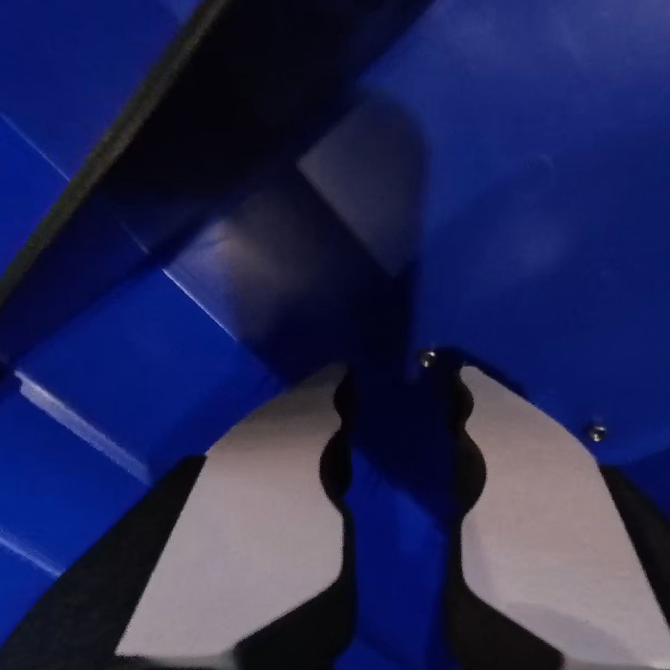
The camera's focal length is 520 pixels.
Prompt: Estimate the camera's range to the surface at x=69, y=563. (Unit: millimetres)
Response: 104 mm

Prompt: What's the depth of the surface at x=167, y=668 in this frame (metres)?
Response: 0.059 m

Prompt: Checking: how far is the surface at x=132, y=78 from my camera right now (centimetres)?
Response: 13.1 cm

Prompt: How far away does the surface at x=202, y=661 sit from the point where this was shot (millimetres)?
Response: 59 mm

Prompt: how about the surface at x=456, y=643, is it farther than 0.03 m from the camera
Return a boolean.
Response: True

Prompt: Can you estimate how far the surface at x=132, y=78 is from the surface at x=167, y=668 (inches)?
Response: 4.7 in

